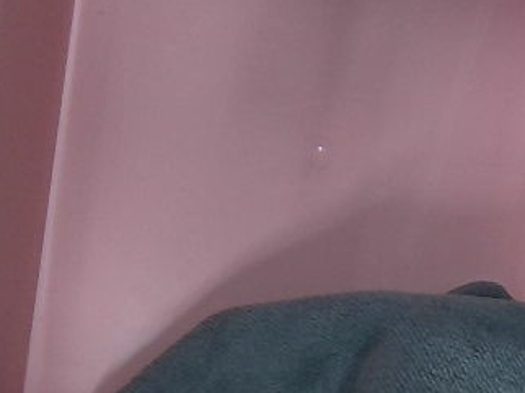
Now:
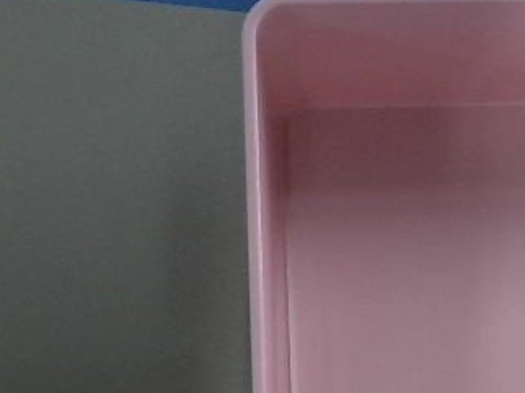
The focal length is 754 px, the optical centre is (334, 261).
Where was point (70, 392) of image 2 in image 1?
out of view
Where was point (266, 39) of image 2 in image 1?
out of view
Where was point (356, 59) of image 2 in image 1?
out of view
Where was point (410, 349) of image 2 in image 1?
[202, 36]
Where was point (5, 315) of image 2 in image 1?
out of view
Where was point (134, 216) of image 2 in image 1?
out of view
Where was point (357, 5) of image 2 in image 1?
out of view
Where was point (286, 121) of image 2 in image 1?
out of view
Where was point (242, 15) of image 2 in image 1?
out of view
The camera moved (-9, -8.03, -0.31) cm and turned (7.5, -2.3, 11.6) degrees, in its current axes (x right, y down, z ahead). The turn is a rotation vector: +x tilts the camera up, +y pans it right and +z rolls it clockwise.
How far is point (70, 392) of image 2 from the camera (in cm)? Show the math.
Same point in image 1: out of view, so can't triangulate
Depth ≈ 32.9 cm
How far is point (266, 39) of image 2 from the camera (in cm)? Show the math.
Same point in image 1: out of view, so can't triangulate
Depth ≈ 25.0 cm
